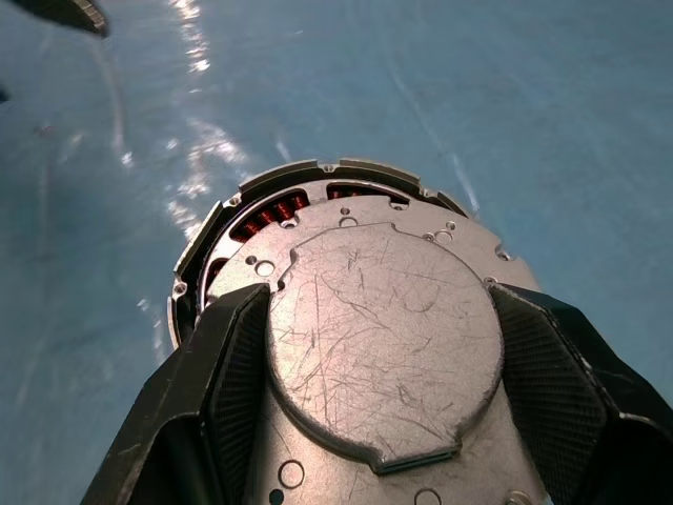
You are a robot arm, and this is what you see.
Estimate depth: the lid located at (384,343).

Roughly 9 cm.

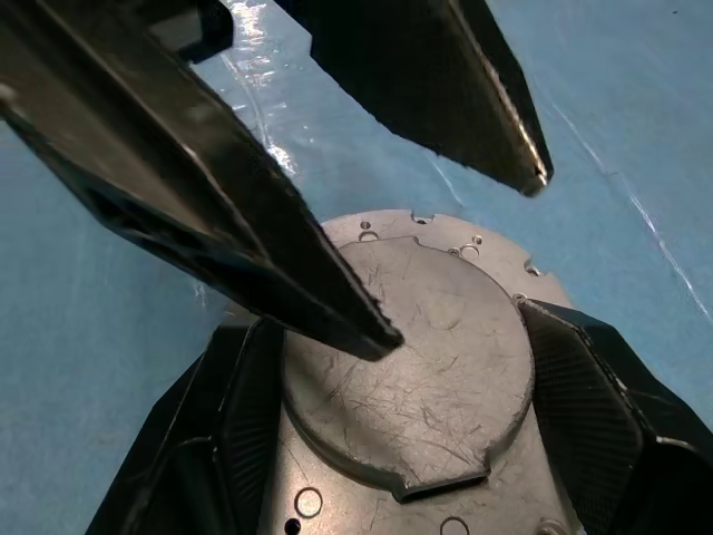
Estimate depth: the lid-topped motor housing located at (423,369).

Roughly 8 cm.

